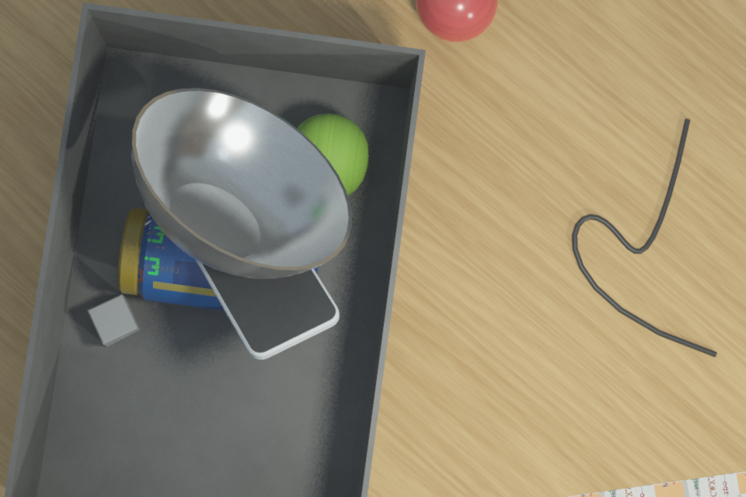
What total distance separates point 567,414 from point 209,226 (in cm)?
33.7

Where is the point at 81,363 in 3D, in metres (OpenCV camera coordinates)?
(-0.234, 0.092, 1.302)

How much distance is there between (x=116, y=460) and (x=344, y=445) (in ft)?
0.598

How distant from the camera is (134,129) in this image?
3.772ft

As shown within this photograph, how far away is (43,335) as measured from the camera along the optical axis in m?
1.217

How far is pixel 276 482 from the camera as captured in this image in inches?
51.03

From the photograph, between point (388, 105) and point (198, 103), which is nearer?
point (198, 103)

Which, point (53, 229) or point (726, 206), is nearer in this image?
point (53, 229)

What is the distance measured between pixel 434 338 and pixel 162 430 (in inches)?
9.09

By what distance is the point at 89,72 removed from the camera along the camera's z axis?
1266 millimetres

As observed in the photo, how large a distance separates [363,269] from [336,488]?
0.177 m

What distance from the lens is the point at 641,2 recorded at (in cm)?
135.9

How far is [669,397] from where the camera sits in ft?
4.328

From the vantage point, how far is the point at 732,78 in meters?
1.354

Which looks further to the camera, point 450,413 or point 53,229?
point 450,413

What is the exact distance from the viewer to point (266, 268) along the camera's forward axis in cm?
112.4

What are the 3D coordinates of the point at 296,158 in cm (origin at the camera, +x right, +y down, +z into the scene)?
(-5.9, -7.0, 124.8)

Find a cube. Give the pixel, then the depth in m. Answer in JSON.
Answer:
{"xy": [113, 320], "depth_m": 1.277}
